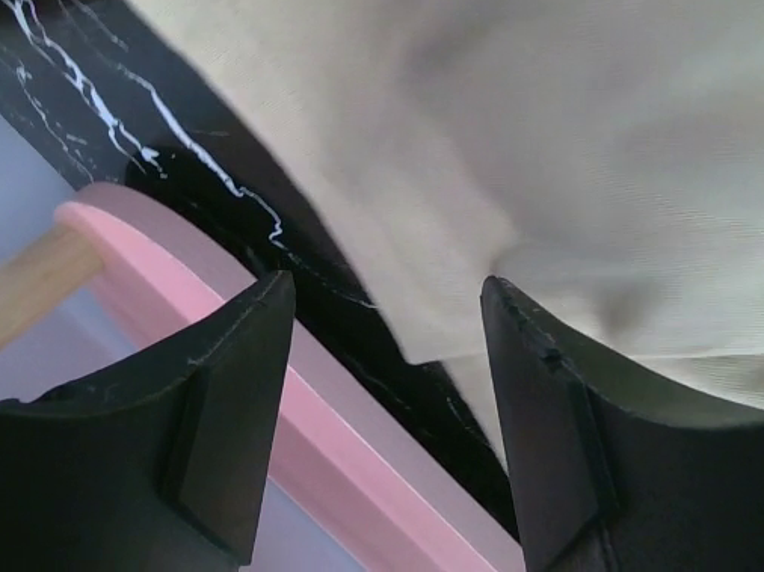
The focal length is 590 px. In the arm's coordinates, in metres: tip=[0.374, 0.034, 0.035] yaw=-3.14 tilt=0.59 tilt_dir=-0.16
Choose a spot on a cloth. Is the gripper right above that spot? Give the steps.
Cloth: pixel (576, 73)
Spot straight below the gripper: (435, 235)
Gap right in the picture ≈ 0.027 m
Gap up in the picture ≈ 0.061 m
Picture right, in the arm's axes = (cos(yaw), sin(yaw)) = (cos(-3.14), sin(-3.14)) = (-1.000, -0.002)
Picture up, in the arm's axes = (-sin(yaw), cos(yaw)) = (0.002, -1.000)
Move = gap right × picture right + gap up × picture up = 0.027 × (-1.000, -0.002) + 0.061 × (0.002, -1.000) = (-0.027, -0.061) m
Goal = tip + move = (0.374, 0.034) + (-0.027, -0.061) = (0.347, -0.027) m
Length of the move = √((-0.027)² + (-0.061)²) = 0.067 m
Lined up (within 0.02 m)? 0.067 ≥ 0.02, so no
